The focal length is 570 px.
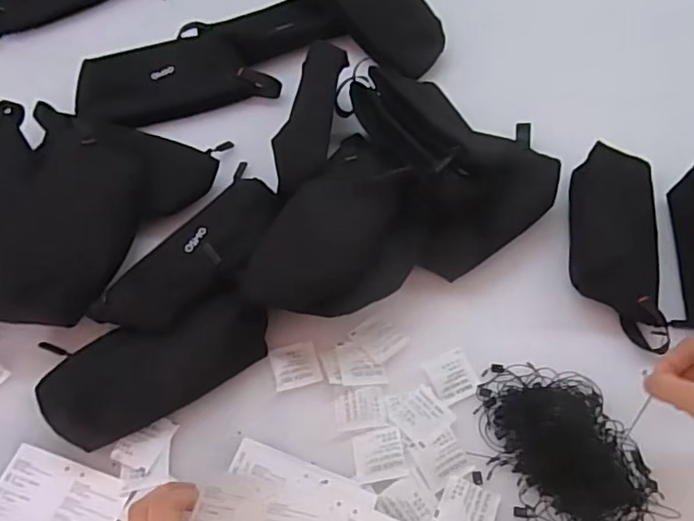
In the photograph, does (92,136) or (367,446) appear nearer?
(367,446)

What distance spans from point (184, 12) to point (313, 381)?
0.55m

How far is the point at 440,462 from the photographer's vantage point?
44.0 centimetres

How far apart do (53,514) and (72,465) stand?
0.116 feet

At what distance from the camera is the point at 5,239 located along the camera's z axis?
1.645ft

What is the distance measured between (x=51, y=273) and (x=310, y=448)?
26.7cm

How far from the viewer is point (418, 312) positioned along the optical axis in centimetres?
50.9

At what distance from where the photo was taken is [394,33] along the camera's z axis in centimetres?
68.9

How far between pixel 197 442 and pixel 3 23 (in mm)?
604

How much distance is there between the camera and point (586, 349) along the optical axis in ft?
1.61

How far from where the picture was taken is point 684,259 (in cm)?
52.8

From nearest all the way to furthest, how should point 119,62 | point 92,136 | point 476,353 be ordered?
1. point 476,353
2. point 92,136
3. point 119,62

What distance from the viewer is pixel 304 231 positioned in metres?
0.50

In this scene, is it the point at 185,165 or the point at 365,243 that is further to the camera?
the point at 185,165

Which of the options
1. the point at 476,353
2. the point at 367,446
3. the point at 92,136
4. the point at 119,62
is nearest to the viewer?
the point at 367,446

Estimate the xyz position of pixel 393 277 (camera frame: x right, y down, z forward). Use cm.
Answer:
(4.1, 1.5, 49.3)

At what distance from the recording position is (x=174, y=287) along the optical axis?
49.0cm

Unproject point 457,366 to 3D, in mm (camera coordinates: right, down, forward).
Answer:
(96, 92, 486)

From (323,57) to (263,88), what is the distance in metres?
0.11

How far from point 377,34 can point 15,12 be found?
1.500ft

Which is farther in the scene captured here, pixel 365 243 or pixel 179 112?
pixel 179 112

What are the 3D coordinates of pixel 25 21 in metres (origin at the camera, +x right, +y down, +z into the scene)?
(-0.409, -0.304, 0.736)

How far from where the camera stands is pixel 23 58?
28.23 inches
